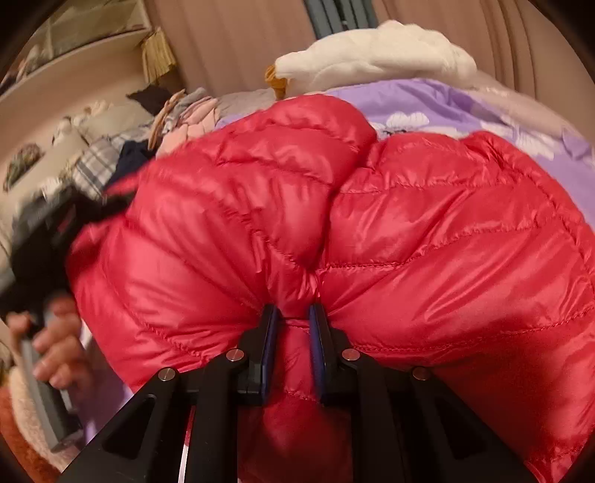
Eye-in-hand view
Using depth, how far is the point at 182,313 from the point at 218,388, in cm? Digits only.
5.3
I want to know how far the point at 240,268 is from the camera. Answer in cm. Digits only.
11.5
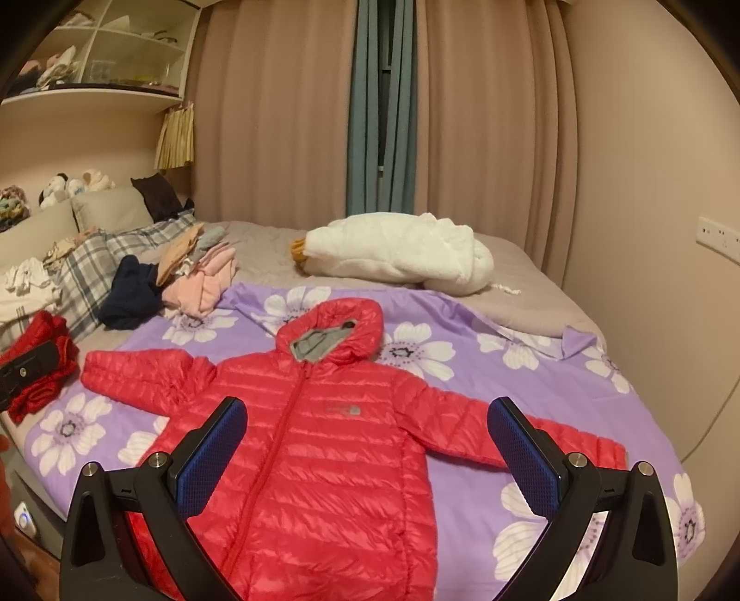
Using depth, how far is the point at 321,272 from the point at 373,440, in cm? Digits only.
59.7
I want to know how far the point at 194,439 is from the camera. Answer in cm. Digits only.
7.5
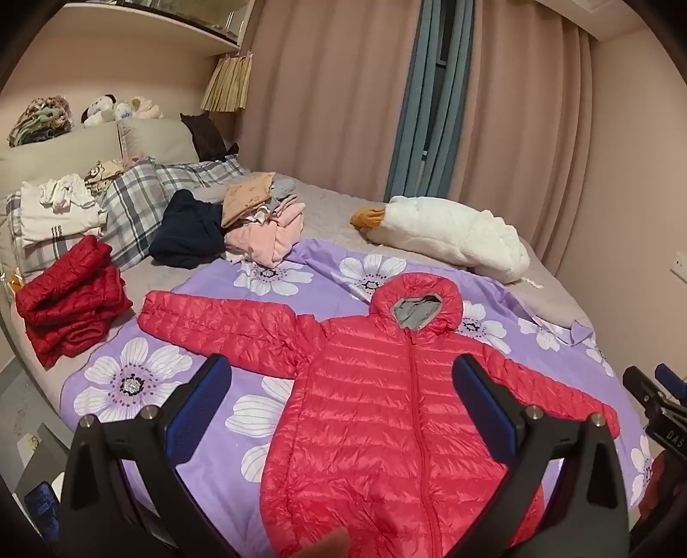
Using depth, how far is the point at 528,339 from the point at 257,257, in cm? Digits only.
81.4
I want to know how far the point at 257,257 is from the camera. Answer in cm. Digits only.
72.3
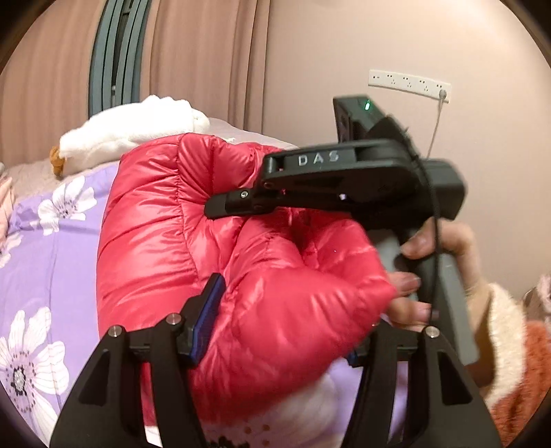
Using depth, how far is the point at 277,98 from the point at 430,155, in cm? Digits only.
114.5
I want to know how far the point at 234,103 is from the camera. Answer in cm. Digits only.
137.9
